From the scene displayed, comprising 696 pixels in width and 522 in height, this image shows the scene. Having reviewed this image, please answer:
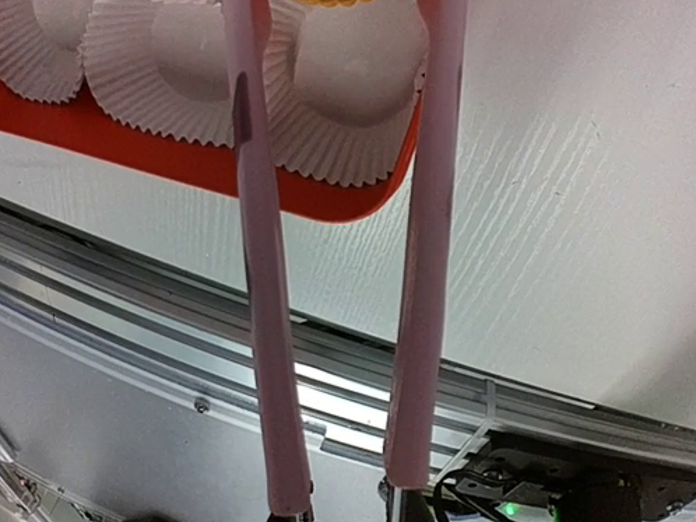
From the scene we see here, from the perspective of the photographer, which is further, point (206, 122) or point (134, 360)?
point (134, 360)

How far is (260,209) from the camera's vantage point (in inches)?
3.08

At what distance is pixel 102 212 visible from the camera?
0.239m

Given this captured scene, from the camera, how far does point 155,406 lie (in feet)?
1.068

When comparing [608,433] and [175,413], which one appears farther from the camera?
[175,413]

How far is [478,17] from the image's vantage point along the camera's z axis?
148mm

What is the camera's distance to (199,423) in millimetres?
324

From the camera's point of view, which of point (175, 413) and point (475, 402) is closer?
point (475, 402)

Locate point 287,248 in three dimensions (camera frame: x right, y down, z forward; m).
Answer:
(-0.029, -0.006, 0.229)

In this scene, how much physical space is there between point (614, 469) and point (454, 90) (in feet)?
0.975

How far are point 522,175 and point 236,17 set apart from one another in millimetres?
133

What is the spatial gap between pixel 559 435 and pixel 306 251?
0.625 ft

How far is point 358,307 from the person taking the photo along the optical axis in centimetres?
24.4

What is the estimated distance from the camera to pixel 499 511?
324 mm

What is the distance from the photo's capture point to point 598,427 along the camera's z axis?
10.36 inches

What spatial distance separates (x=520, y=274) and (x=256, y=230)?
164 mm

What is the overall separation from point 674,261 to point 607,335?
0.054 metres

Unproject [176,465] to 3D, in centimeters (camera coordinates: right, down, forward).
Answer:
(-15.3, 18.3, 38.6)

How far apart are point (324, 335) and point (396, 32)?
165 mm

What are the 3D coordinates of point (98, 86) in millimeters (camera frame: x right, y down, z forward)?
(-96, -67, 159)

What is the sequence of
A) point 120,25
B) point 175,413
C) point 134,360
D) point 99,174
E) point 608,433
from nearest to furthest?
1. point 120,25
2. point 99,174
3. point 608,433
4. point 134,360
5. point 175,413

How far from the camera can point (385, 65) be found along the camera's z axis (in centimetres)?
16.0

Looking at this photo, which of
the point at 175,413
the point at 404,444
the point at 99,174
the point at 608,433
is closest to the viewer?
the point at 404,444
